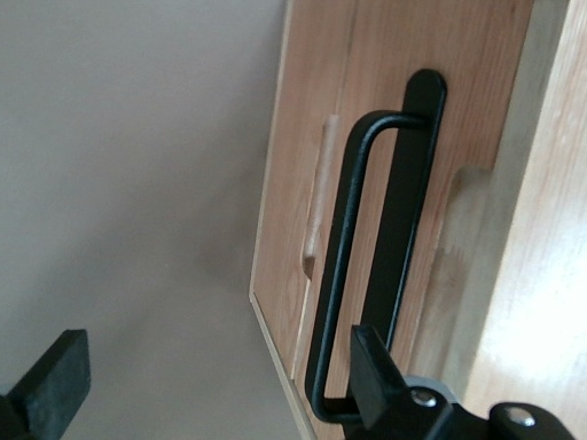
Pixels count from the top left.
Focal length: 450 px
Left of the end effector or right of it, where's the handle at pixel (343, 246)?
right
Left of the end effector or right of it, where's the top drawer at pixel (470, 39)?
right
Along the gripper's pointing direction, would the handle at pixel (343, 246) lie beyond a 10 centimeters advance? Answer yes or no.
no
What forward advance puts the fingertips level with the top drawer at pixel (470, 39) (cm)?
3.2
